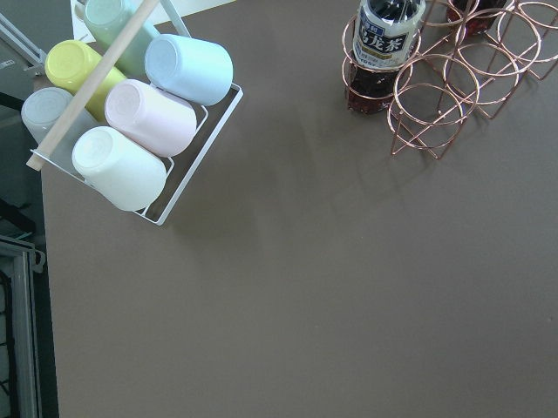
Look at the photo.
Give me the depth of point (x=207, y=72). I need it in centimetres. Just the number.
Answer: 46.5
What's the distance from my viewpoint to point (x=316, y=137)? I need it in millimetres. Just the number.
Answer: 560
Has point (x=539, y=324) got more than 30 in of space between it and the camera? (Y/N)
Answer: N
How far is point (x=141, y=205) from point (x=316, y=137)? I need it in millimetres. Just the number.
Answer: 249
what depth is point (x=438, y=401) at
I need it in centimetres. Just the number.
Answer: 45.6
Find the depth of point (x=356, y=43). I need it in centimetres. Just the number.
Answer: 44.7
